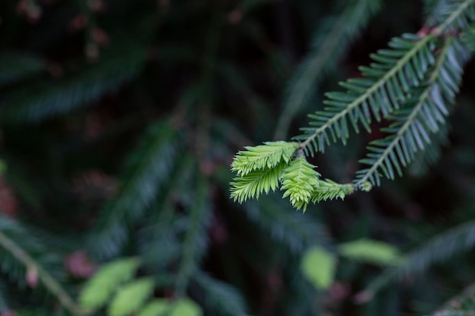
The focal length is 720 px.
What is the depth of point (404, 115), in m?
0.446
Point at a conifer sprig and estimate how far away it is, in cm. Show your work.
Pixel: (416, 119)
Edges: (372, 183), (463, 49)
Size in pixels = √((463 − 372)² + (183 − 49)²) = 162 px
Actual size ≈ 10.0 cm
Distance from the camera = focal length × actual size ÷ size in pixels = 720 × 10.0 ÷ 162 = 44.4 cm
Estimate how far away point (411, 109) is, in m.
0.447
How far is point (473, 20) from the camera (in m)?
0.463
